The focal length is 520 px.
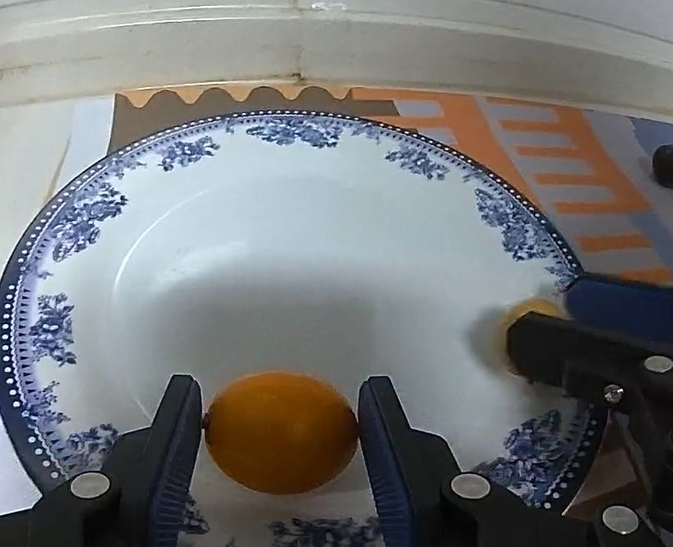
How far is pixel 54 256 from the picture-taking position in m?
0.167

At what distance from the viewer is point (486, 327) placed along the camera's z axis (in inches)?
7.07

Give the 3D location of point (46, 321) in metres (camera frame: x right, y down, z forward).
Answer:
(-0.094, 0.016, 0.148)

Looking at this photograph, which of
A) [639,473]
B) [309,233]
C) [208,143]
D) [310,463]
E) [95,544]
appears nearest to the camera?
[95,544]

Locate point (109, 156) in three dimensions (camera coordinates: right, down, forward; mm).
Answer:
(-99, -52, 207)

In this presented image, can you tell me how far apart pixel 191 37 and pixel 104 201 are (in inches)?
5.12

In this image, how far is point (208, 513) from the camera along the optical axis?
118 mm

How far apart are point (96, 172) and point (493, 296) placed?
0.556 ft

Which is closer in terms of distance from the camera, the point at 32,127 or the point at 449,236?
the point at 449,236

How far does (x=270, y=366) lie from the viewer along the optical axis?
160 millimetres

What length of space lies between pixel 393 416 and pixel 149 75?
25.3 cm

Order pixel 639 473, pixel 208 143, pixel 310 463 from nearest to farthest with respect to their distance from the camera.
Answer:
pixel 310 463, pixel 639 473, pixel 208 143

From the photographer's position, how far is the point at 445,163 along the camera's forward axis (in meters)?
0.235

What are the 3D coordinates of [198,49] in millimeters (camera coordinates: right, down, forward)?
(-78, -130, 270)

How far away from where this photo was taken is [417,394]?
160 mm

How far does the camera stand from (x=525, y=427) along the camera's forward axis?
14.8 centimetres

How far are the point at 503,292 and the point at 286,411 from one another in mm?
109

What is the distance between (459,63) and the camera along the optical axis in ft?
1.027

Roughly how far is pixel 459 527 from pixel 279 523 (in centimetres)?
6.0

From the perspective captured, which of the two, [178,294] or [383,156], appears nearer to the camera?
[178,294]

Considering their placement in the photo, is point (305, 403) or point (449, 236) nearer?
point (305, 403)

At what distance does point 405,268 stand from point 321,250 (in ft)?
0.109

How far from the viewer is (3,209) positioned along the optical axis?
0.653ft
